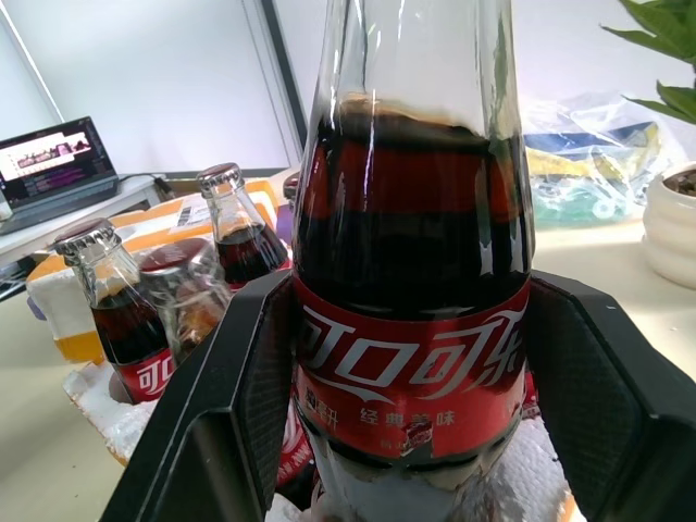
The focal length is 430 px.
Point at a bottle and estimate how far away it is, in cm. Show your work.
Position in the image: (383, 408)
Edge pixels: (294, 261), (531, 261)
Apparent span = 531 - 294 = 237 px
Real span ~ 4.3 cm
Depth = focal length * real span / apparent span = 430 * 4.3 / 237 = 7.8 cm
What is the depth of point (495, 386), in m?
0.078
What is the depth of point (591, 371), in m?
0.066
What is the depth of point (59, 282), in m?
0.411
